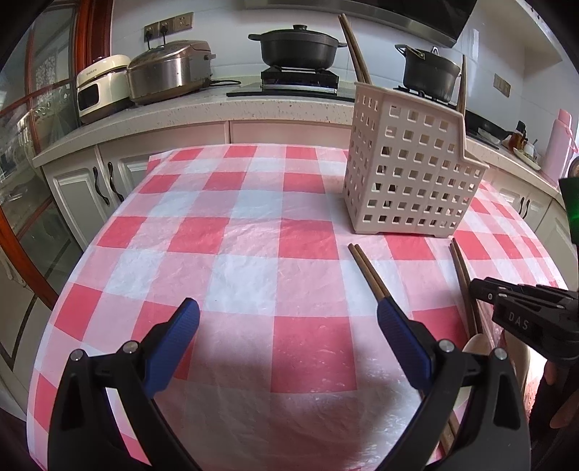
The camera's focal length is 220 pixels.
[request] Estimate the distance between the camera and the caddy at (409, 170).
[reply] 17.4 cm
[request] Range to pixel (355, 127)?
[reply] 20.8 cm
[request] Does pixel (199, 116) or pixel (243, 288) sit farther from the camera?
[reply] Pixel (199, 116)
[request] So how far away from us is pixel (171, 257) in this picture?
[reply] 19.5 cm
[request] How far is the caddy at (409, 170) from pixel (383, 191)?
[reply] 3.3 cm
[request] Give me the depth of pixel (383, 191).
[reply] 19.2 cm
